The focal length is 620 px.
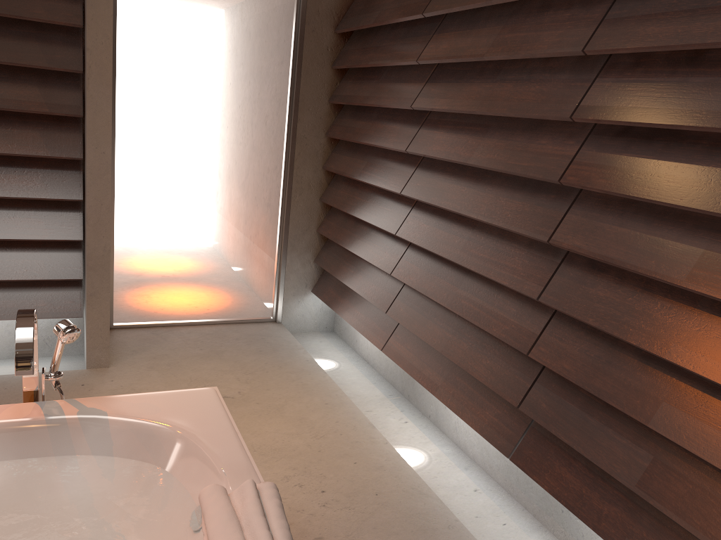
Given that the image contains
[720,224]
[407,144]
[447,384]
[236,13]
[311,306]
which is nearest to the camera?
[720,224]

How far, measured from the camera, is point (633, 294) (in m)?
1.73

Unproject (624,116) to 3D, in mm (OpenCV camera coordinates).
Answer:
(711, -415, 1684)

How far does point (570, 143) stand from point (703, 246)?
564mm

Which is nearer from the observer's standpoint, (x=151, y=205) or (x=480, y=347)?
(x=480, y=347)

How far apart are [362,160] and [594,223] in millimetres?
1656

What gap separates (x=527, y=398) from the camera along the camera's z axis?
2.07m

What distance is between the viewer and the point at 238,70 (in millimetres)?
3354

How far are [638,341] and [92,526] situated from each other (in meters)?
1.37

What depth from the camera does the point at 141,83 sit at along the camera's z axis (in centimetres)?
317

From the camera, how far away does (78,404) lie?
61.5 inches

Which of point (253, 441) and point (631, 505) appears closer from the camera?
point (631, 505)

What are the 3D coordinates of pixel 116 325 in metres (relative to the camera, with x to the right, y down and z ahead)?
(-1.34, 0.31, 3.44)

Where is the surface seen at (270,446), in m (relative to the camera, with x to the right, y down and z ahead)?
(-0.35, 0.69, 2.42)

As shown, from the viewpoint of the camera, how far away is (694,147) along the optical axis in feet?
5.18

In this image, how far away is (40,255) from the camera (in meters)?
2.91

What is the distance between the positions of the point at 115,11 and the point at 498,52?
1.95 metres

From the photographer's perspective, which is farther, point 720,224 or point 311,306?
point 311,306

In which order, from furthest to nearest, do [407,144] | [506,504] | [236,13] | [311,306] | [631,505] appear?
[311,306]
[236,13]
[407,144]
[506,504]
[631,505]

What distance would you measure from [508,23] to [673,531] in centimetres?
169

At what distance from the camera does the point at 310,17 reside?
3.41 metres

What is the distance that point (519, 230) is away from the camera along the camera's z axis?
2.07 m

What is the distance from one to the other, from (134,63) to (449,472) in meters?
2.46
